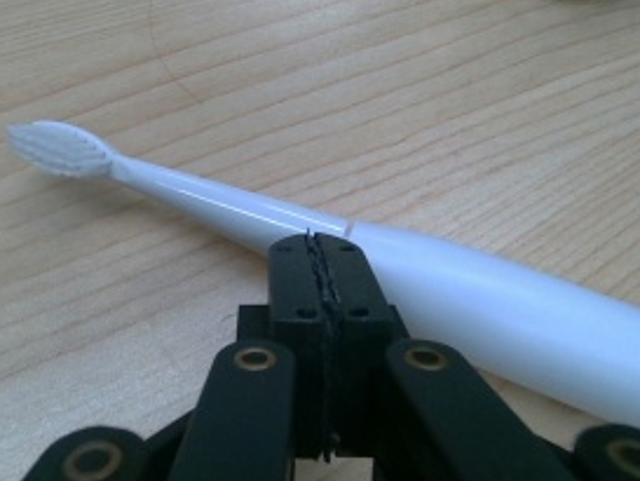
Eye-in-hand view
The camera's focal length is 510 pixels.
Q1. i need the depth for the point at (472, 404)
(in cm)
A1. roughly 6.4 centimeters

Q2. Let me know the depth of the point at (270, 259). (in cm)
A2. roughly 9.2 centimeters

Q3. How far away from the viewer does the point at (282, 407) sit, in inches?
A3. roughly 2.4 inches

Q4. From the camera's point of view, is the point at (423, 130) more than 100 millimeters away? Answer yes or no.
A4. yes

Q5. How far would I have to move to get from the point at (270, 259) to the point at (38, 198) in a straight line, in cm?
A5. roughly 7.3 centimeters

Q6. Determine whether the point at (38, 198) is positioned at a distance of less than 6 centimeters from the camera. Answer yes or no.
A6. no

